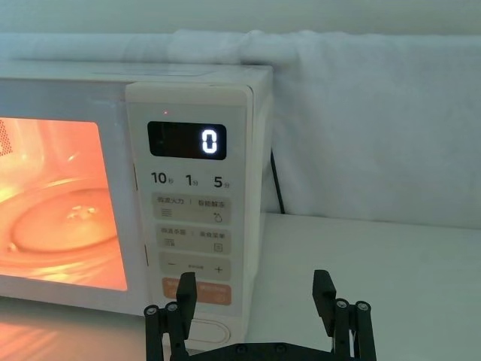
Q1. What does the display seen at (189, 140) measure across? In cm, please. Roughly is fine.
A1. 2 cm

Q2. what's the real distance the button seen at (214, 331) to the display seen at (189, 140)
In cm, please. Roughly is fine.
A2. 17 cm

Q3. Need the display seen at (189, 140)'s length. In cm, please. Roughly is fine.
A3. 5 cm

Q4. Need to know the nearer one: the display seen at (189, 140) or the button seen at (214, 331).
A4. the display

